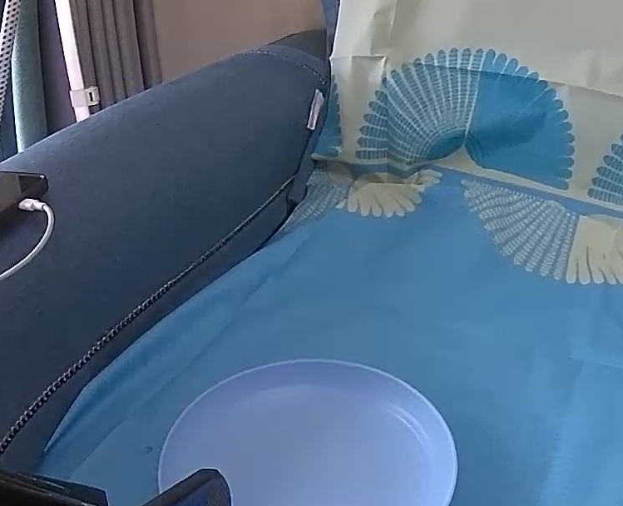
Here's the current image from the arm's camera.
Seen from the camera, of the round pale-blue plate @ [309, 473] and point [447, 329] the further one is point [447, 329].
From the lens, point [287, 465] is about 399 mm away.
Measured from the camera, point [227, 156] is 622 mm away.
